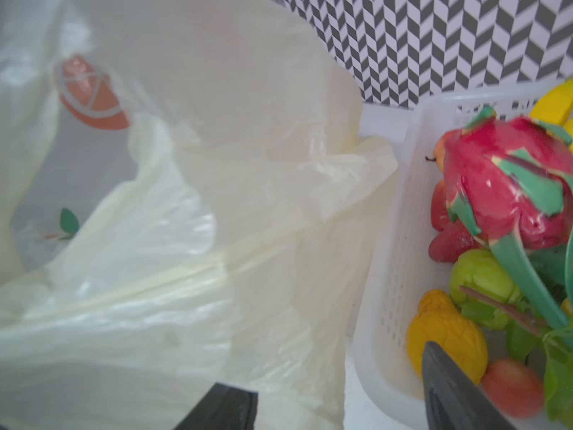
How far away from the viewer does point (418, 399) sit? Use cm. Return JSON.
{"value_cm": 13.3}
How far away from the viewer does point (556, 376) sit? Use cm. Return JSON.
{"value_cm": 11.4}
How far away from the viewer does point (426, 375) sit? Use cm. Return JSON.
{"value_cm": 7.7}
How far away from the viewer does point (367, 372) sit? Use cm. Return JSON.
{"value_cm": 14.6}
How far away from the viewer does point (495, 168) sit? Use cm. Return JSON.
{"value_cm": 15.4}
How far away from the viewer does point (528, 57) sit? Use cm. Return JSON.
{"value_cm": 30.6}
